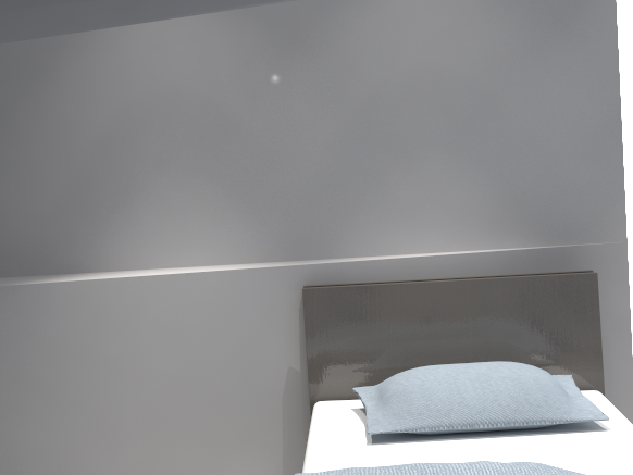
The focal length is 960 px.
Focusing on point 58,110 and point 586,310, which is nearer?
point 586,310

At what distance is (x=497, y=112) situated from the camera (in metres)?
3.62

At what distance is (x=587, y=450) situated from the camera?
2776mm

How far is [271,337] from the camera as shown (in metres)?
3.58

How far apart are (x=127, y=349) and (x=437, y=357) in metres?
1.13

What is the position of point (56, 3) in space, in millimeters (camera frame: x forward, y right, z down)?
(3653, -1007, -905)

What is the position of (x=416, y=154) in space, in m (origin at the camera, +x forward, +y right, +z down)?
(3.65, 0.37, -0.31)

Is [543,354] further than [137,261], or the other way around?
[137,261]

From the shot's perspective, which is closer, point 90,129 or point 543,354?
point 543,354

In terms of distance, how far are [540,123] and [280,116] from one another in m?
0.96

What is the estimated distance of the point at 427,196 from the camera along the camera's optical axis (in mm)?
3662

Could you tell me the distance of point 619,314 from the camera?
3.67 m

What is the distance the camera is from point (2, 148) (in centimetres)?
371

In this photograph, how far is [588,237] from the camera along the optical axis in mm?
3652

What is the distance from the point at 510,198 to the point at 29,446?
202 cm

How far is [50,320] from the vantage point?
138 inches

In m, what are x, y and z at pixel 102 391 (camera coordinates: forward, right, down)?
(3.55, -0.80, 0.58)

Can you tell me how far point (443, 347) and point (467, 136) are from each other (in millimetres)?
791

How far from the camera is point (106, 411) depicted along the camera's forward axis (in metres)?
3.56

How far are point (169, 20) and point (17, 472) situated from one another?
1.80 m

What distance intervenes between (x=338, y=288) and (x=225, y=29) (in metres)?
1.07
